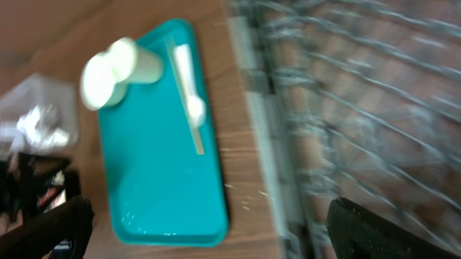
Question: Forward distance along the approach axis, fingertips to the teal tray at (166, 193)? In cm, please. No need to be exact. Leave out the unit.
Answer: 31

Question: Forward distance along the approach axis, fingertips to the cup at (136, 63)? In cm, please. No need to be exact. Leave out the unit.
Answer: 36

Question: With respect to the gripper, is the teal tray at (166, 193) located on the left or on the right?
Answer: left

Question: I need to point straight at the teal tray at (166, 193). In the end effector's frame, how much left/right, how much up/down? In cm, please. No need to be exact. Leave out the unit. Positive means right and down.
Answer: [-9, 26]

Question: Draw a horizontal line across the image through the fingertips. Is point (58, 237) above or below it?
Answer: below

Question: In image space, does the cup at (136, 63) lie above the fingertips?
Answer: yes

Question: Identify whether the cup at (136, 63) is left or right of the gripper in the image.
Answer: left

